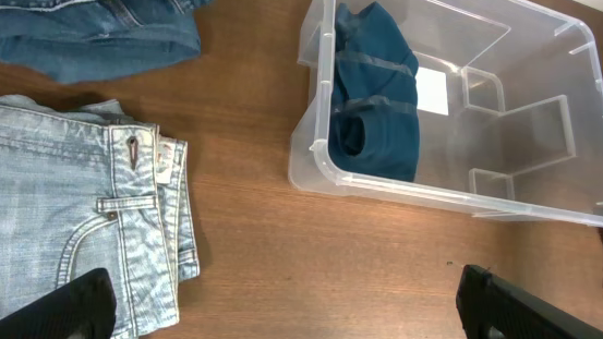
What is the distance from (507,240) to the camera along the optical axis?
0.52 metres

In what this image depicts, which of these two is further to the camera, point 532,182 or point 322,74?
point 532,182

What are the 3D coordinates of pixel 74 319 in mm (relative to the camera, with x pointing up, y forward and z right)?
(-33, 77, -50)

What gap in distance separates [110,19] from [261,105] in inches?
7.24

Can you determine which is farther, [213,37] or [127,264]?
[213,37]

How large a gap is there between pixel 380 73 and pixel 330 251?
8.57 inches

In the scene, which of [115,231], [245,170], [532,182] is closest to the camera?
[115,231]

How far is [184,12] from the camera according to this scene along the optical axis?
372 mm

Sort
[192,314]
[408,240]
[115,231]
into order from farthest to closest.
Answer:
[408,240] > [192,314] > [115,231]

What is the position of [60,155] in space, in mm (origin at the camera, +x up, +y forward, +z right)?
(13, 306, -215)

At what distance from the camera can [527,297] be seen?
0.248ft

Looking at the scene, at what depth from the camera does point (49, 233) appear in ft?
0.99

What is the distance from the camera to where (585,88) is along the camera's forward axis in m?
0.47

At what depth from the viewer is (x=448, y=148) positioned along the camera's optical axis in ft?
1.71

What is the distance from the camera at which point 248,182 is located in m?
0.41

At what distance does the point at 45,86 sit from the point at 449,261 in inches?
20.53

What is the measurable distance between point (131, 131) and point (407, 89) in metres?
0.31

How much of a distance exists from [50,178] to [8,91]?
0.12 m

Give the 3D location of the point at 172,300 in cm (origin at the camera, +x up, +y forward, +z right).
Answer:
(-12.3, 33.0, -12.1)

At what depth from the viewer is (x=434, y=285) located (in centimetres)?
46.0

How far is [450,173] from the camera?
0.51m

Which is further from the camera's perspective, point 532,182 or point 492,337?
point 532,182

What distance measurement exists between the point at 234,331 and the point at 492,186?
0.41 m
